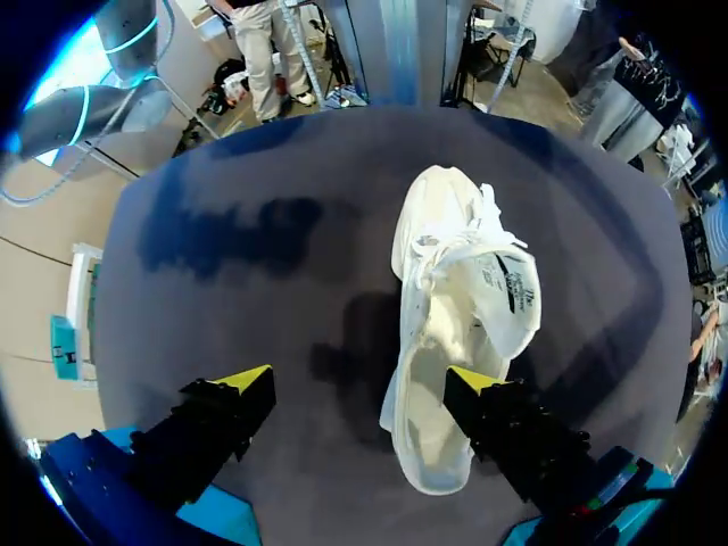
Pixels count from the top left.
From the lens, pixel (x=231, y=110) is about 154.9cm away.
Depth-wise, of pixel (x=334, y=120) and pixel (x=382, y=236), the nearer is pixel (x=382, y=236).
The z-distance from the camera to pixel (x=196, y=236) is 31.5cm.
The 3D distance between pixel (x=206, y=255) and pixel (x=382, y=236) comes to 25.7cm.
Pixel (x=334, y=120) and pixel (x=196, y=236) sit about 28.6cm from each other.
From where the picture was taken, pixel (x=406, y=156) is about 28.1cm away.
